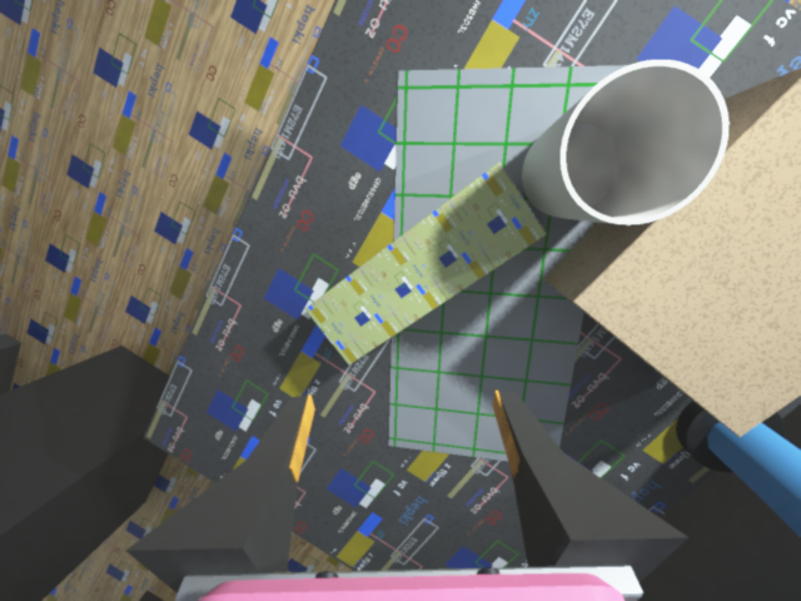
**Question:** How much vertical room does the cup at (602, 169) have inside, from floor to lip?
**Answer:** about 5.0 inches

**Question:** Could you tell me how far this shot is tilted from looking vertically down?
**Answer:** about 17 deg

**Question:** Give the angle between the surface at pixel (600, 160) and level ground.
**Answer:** about 0 deg

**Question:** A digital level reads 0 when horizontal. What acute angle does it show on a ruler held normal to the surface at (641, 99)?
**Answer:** about 0 deg

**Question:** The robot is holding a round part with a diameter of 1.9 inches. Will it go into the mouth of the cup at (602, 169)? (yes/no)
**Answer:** yes

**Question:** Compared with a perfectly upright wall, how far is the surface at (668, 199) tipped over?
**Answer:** about 0 deg

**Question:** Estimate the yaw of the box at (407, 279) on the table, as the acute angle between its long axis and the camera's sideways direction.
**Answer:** about 37 deg

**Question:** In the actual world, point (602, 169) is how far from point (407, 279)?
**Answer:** about 8.4 inches

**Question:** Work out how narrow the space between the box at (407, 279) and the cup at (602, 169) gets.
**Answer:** about 0.5 inches

